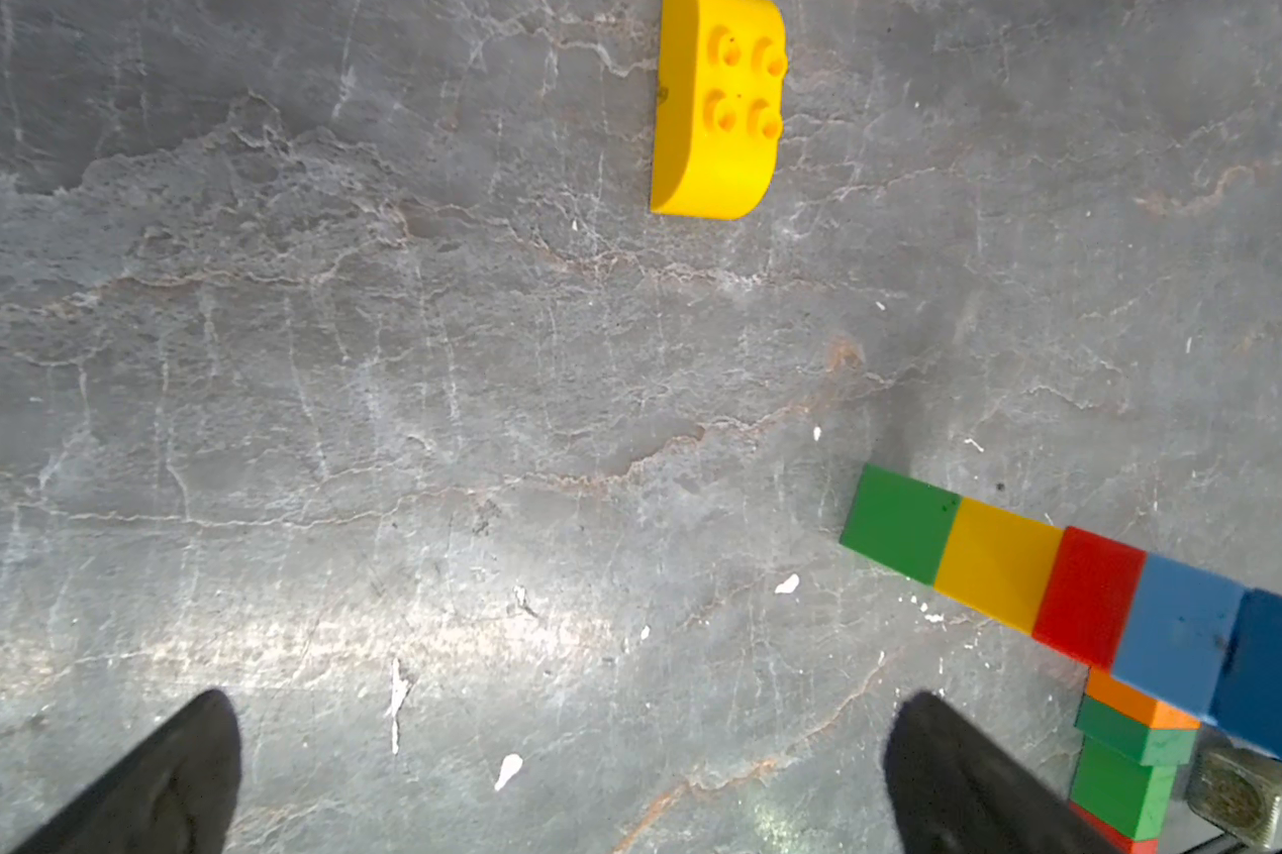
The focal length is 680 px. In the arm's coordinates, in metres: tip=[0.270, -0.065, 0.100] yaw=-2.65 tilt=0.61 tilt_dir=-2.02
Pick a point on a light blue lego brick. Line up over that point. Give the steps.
Light blue lego brick: at (1178, 633)
Spot straight below the gripper: (393, 501)
Offset right in the image: about 0.166 m
Offset up in the image: about -0.030 m
Image right, in the arm's axes = (cos(yaw), sin(yaw)) = (cos(-2.65), sin(-2.65)) = (-0.882, -0.472)
Image up, in the arm's axes = (-sin(yaw), cos(yaw)) = (0.472, -0.882)
Move = offset right * image right + offset up * image up = 0.166 * (-0.882, -0.472) + (-0.030) * (0.472, -0.882) = (-0.161, -0.052) m
Target = tip + move = (0.270, -0.065) + (-0.161, -0.052) = (0.109, -0.117) m
Distance to move = sqrt((-0.161)^2 + (-0.052)^2) = 0.169 m
Already lined up (within 0.02 m)? 0.169 >= 0.02, so no
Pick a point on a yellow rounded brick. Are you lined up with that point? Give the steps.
Yellow rounded brick: at (720, 94)
Spot straight below the gripper: (393, 501)
Offset right in the image: about 0.087 m
Offset up in the image: about 0.100 m
Image right, in the arm's axes = (cos(yaw), sin(yaw)) = (cos(-2.65), sin(-2.65)) = (-0.882, -0.472)
Image up, in the arm's axes = (-sin(yaw), cos(yaw)) = (0.472, -0.882)
Move = offset right * image right + offset up * image up = 0.087 * (-0.882, -0.472) + 0.100 * (0.472, -0.882) = (-0.030, -0.129) m
Target = tip + move = (0.270, -0.065) + (-0.030, -0.129) = (0.240, -0.194) m
Distance to move = sqrt((-0.030)^2 + (-0.129)^2) = 0.132 m
Lined up (within 0.02 m)? 0.132 >= 0.02, so no
